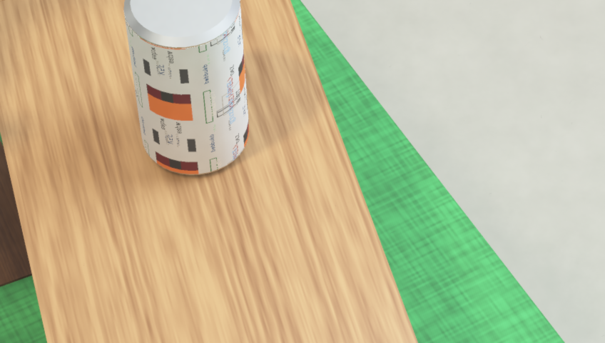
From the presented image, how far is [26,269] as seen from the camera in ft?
4.339

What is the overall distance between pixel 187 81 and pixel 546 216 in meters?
1.268

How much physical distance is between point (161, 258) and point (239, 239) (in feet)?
0.155

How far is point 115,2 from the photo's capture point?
1.229 m

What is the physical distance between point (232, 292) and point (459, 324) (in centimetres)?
25.6

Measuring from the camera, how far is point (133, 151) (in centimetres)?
115.0

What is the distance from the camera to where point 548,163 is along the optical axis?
2326 millimetres

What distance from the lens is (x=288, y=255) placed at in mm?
1097

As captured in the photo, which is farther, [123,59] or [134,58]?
[123,59]

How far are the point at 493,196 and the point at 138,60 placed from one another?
1.274 meters

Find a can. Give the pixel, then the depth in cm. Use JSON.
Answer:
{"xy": [189, 81], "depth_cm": 106.5}

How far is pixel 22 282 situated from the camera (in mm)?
1319

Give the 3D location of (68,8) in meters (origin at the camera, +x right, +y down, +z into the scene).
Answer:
(-0.153, -0.107, 1.226)

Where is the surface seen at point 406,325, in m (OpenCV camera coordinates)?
(0.059, 0.087, 1.065)

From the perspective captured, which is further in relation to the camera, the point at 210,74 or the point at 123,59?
the point at 123,59

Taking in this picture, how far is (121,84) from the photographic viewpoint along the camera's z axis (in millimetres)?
1184

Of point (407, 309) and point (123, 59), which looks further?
point (407, 309)

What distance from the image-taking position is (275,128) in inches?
45.59
